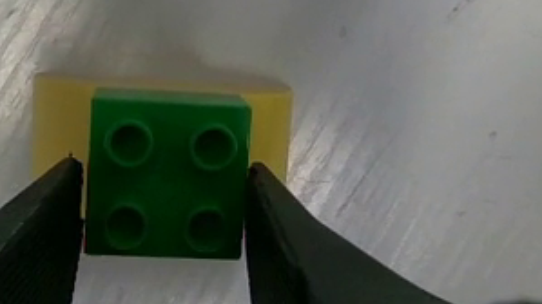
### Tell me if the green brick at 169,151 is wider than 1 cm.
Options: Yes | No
Yes

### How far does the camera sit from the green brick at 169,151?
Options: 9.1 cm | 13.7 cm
13.7 cm

